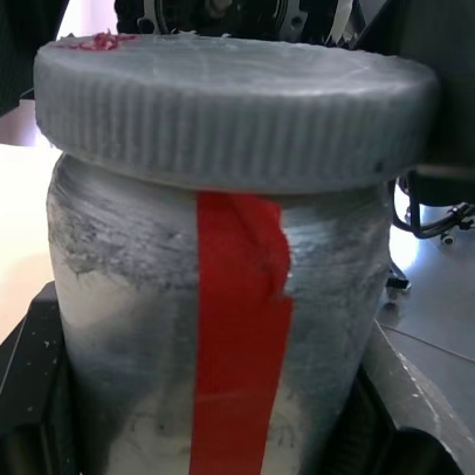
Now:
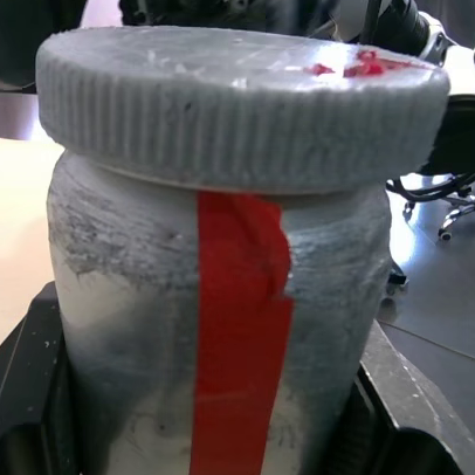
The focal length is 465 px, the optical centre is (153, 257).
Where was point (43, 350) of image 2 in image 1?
on the gripper
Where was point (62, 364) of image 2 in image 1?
on the gripper
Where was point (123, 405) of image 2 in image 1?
on the gripper
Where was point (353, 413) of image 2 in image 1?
on the gripper
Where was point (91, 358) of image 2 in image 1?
on the gripper
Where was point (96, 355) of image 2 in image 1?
on the gripper
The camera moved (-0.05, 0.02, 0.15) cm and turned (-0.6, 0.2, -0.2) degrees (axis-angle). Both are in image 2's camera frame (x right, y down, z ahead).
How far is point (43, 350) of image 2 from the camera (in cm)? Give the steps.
In image 1: it moves with the camera, so can't triangulate
Depth by eye ≈ 6.5 cm
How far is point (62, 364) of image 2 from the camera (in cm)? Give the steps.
In image 1: it moves with the camera, so can't triangulate
Depth by eye ≈ 6.5 cm
